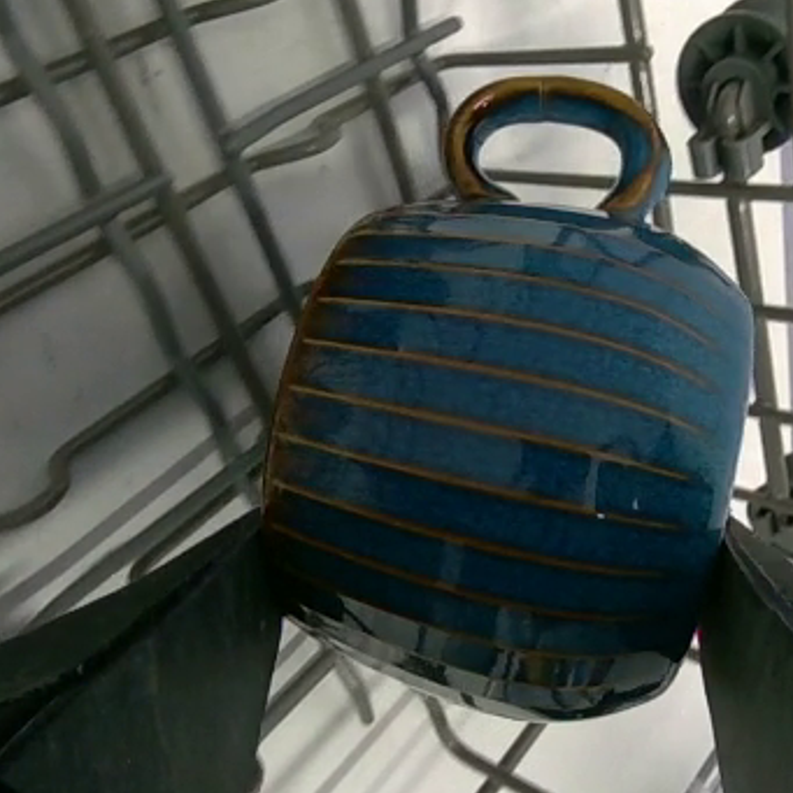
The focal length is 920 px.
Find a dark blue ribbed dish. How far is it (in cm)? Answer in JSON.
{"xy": [515, 384], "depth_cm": 11.5}
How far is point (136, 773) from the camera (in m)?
0.089
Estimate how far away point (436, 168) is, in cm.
22.2
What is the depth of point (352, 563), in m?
0.118
